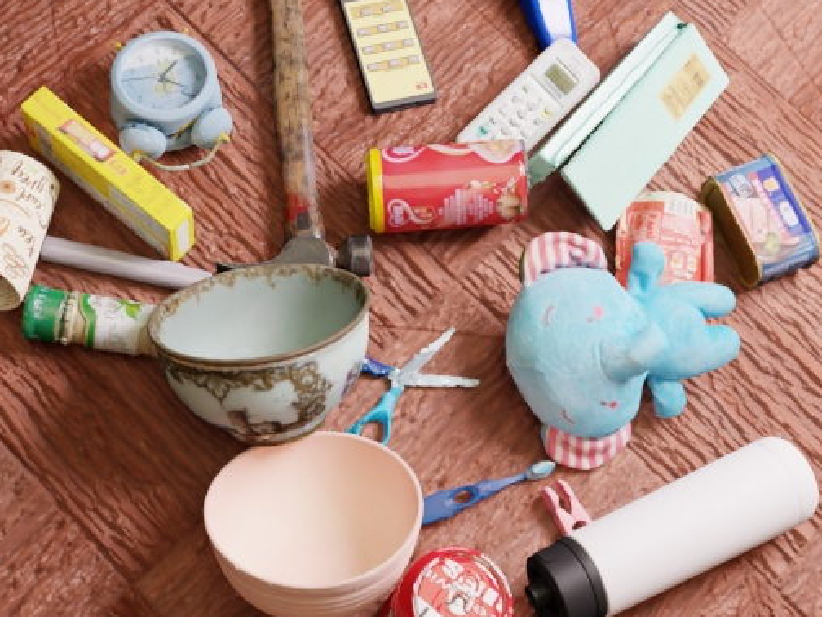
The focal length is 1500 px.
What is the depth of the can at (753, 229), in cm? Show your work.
Endpoints: (734, 167), (788, 275)
Actual size ≈ 9.8 cm
Apparent size = √((788 − 734)² + (275 − 167)²) = 121 px
Distance from the camera = focal length × actual size / apparent size = 1500 × 9.8 / 121 = 121.5 cm
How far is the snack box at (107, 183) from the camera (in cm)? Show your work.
Endpoints: (22, 103), (193, 246)
Actual size ≈ 16.9 cm
Apparent size = √((193 − 22)² + (246 − 103)²) = 223 px
Distance from the camera = focal length × actual size / apparent size = 1500 × 16.9 / 223 = 113.7 cm
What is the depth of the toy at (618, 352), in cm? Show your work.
Endpoints: (505, 344), (741, 344)
Actual size ≈ 17.7 cm
Apparent size = 741 − 505 = 236 px
Distance from the camera = focal length × actual size / apparent size = 1500 × 17.7 / 236 = 112.5 cm
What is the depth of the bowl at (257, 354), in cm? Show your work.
Endpoints: (146, 331), (368, 331)
Actual size ≈ 15.9 cm
Apparent size = 368 − 146 = 222 px
Distance from the camera = focal length × actual size / apparent size = 1500 × 15.9 / 222 = 107.4 cm
